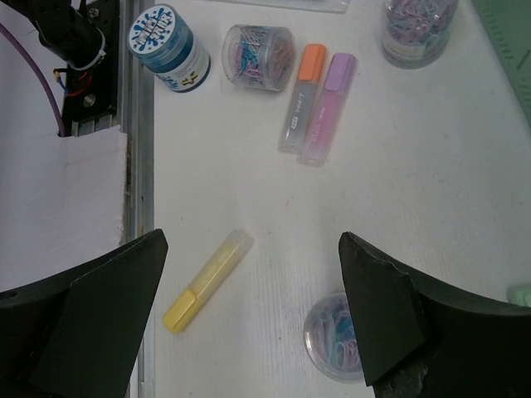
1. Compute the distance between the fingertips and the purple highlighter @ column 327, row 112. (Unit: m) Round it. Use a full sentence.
The gap from the gripper tips to the purple highlighter @ column 327, row 112 is around 0.20 meters.
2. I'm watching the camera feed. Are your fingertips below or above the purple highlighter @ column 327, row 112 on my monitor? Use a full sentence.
In the 2D image, the fingertips are below the purple highlighter @ column 327, row 112.
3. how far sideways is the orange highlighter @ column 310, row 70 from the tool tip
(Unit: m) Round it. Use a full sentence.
To be in line with the orange highlighter @ column 310, row 70, the fingertips should slide 0.05 meters right.
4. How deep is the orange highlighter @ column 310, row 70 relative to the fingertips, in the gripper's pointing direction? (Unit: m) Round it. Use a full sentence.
The gripper's remaining advance to be level with the orange highlighter @ column 310, row 70 is 0.23 meters.
